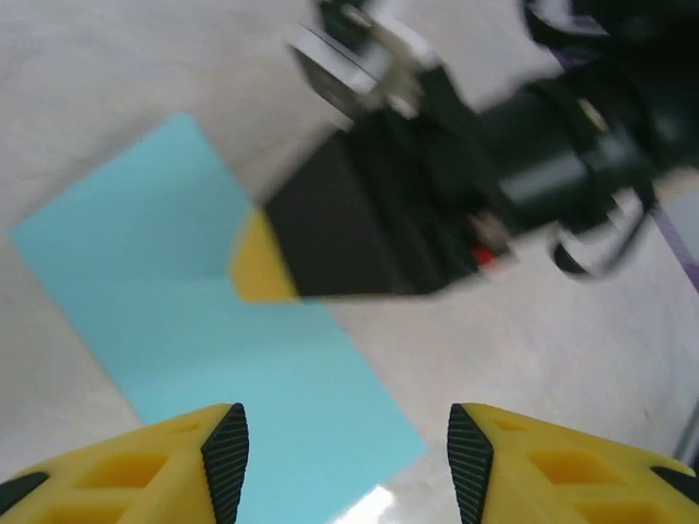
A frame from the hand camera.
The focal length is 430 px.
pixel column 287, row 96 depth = 0.290 m
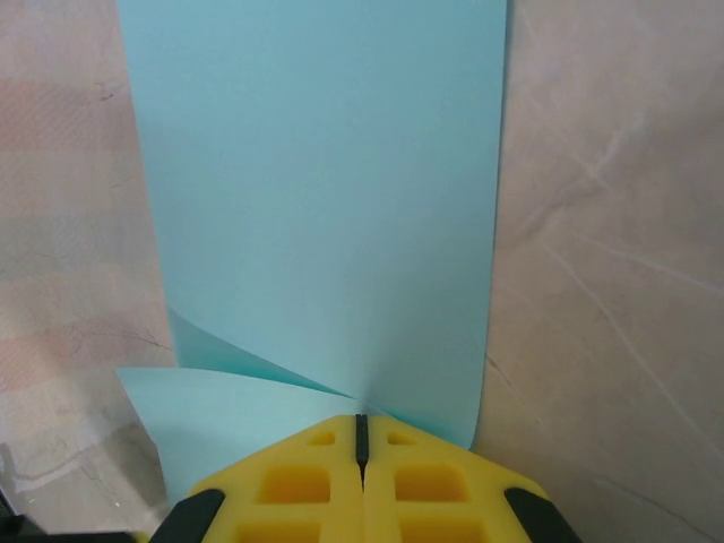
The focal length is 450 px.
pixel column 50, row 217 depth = 0.188 m
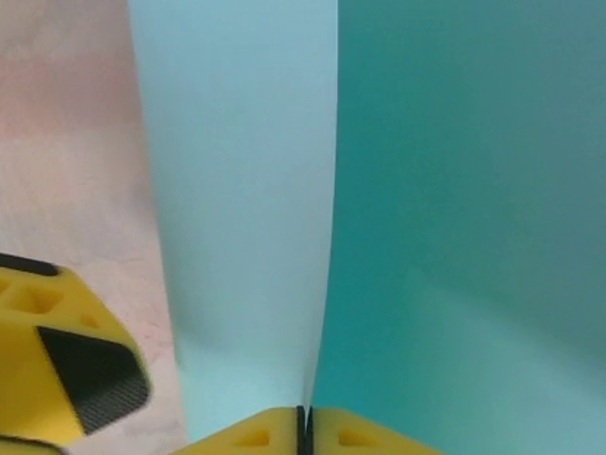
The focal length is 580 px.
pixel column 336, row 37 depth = 0.122 m
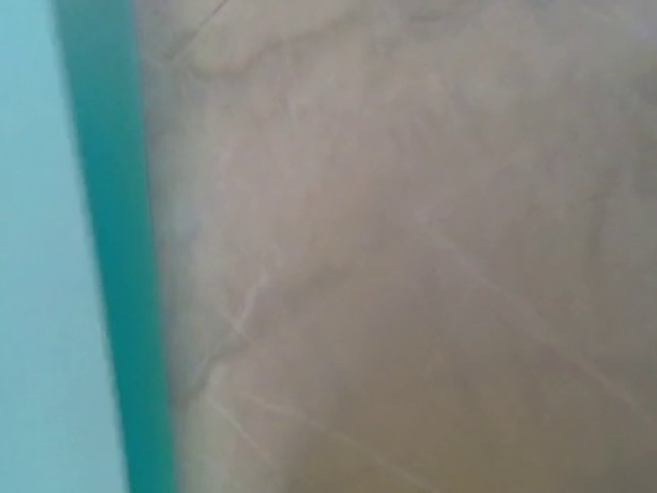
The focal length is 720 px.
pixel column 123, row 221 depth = 0.099 m
